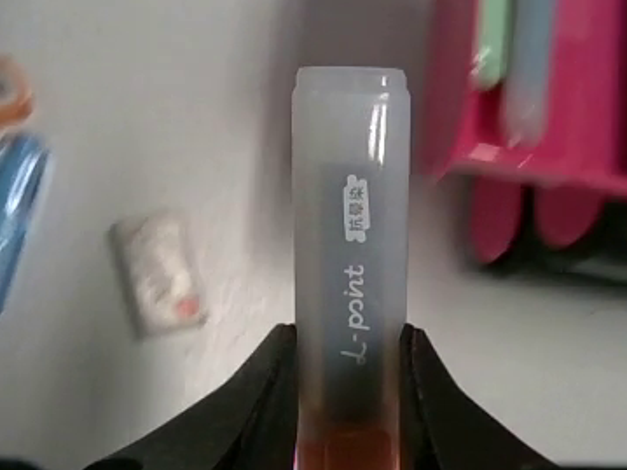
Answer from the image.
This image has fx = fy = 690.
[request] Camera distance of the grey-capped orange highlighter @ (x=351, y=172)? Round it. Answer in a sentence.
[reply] I'd estimate 14 centimeters.
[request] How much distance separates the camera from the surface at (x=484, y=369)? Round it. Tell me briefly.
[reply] Depth: 38 centimeters.
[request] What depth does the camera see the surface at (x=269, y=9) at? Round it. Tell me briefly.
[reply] 38 centimeters or so.
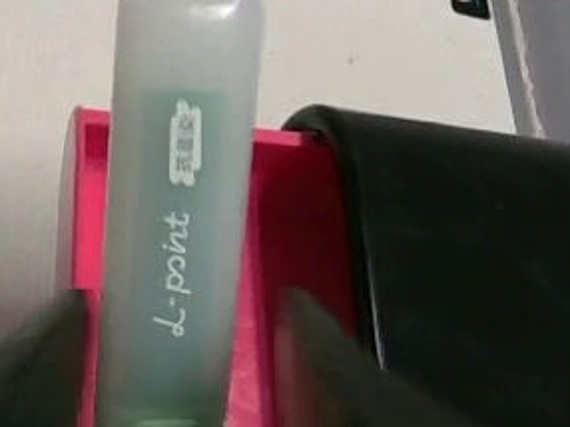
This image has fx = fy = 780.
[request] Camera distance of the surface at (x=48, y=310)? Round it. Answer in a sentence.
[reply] I'd estimate 13 centimeters.
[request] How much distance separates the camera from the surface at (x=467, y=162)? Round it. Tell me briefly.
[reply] Depth: 26 centimeters.
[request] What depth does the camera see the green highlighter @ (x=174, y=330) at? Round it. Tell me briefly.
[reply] 12 centimeters or so.
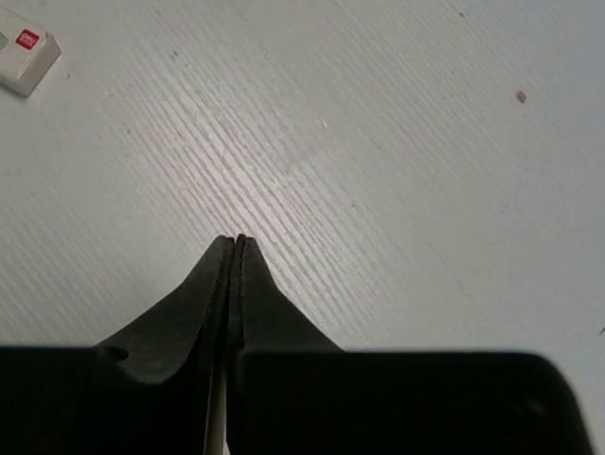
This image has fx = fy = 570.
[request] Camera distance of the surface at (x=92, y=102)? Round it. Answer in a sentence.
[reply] I'd estimate 27 centimeters.
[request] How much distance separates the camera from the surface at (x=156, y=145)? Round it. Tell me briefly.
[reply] Depth: 27 centimeters.
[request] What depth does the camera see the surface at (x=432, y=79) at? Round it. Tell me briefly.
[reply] 31 centimeters or so.
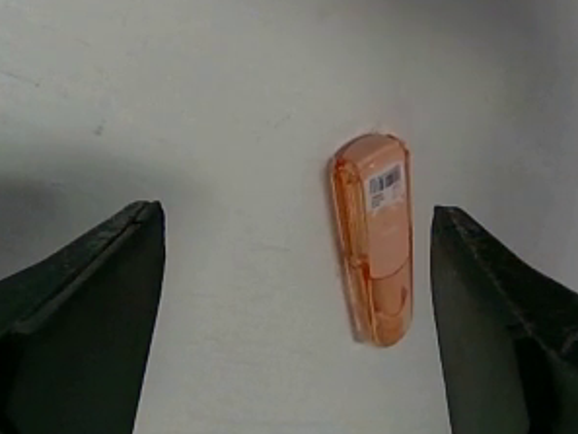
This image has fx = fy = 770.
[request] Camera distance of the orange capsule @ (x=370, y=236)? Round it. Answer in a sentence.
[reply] I'd estimate 26 centimeters.
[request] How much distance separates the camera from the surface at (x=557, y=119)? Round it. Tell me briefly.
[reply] Depth: 32 centimeters.
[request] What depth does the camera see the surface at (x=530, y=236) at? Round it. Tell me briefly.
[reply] 34 centimeters or so.
